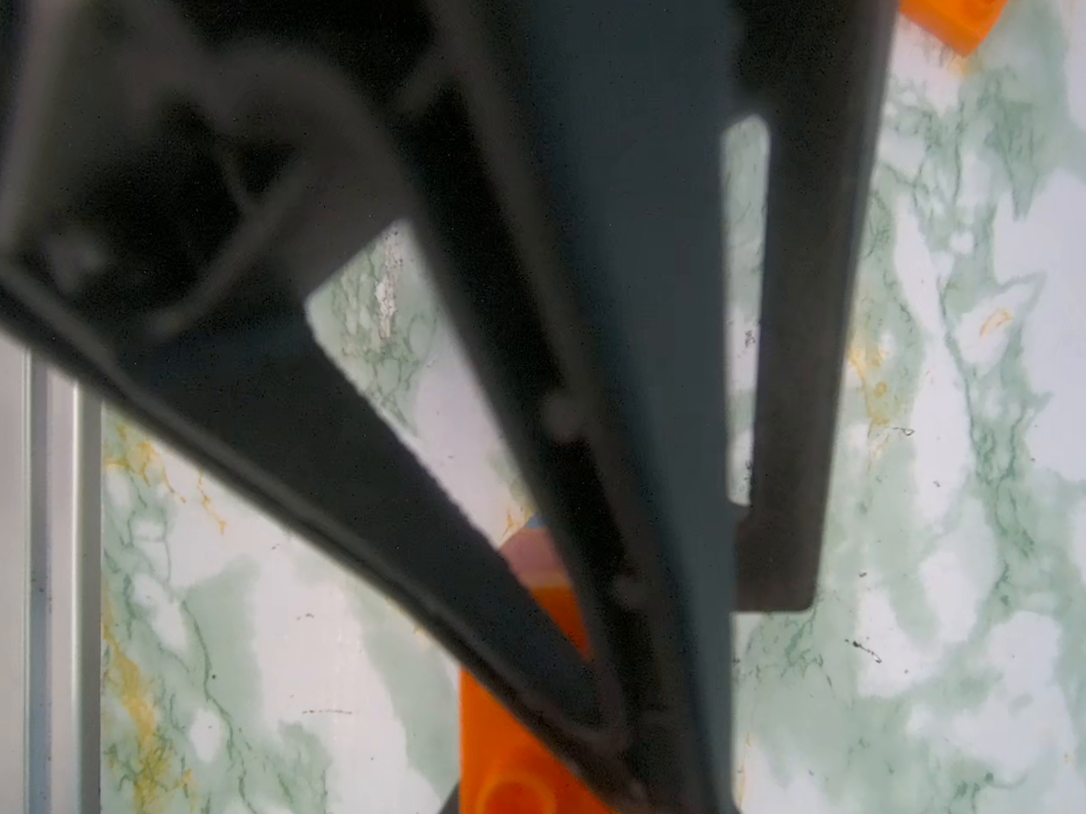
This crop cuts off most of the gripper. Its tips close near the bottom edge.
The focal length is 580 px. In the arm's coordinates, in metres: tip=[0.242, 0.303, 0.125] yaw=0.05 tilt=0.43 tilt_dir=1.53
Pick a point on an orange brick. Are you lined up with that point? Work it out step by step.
Orange brick: at (972, 8)
Spot straight below the gripper: (599, 812)
Error right in the picture ~ 0.128 m
Error up in the picture ~ 0.193 m
Picture right, in the arm's axes = (cos(yaw), sin(yaw)) = (cos(0.05), sin(0.05)) = (0.999, 0.050)
Picture up, in the arm's axes = (-sin(yaw), cos(yaw)) = (-0.050, 0.999)
Move = error right * picture right + error up * picture up = 0.128 * (0.999, 0.050) + 0.193 * (-0.050, 0.999) = (0.118, 0.199) m
Goal = tip + move = (0.242, 0.303) + (0.118, 0.199) = (0.360, 0.502) m
Distance to move = sqrt(0.118**2 + 0.199**2) = 0.231 m
Lined up (within 0.02 m)? 0.231 >= 0.02, so no
